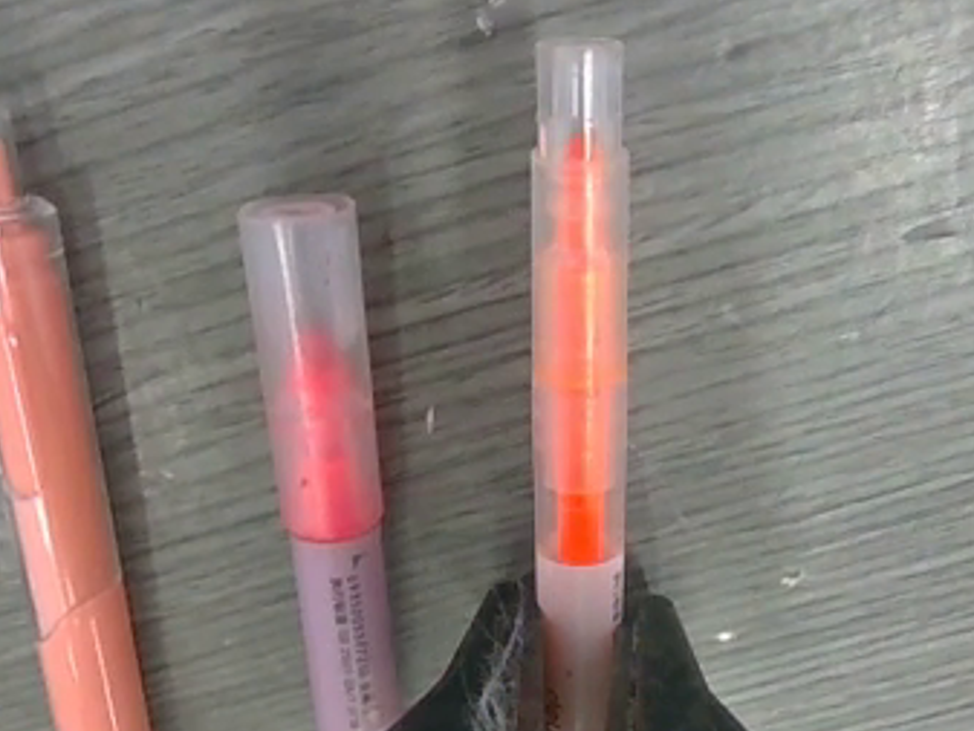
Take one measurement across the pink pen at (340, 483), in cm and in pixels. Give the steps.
True size ≈ 1.2 cm
Edges: (277, 490), (381, 479)
Apparent size = √((381 - 277)² + (490 - 479)²) = 105 px
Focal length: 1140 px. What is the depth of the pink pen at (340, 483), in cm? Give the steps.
Depth = focal length × true size / apparent size = 1140 × 1.2 / 105 = 13.0 cm
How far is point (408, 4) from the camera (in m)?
0.120
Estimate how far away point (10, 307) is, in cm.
12.1
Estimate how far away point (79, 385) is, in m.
0.129
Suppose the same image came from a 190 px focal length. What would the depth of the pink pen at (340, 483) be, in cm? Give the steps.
Depth = focal length × true size / apparent size = 190 × 1.2 / 105 = 2.2 cm
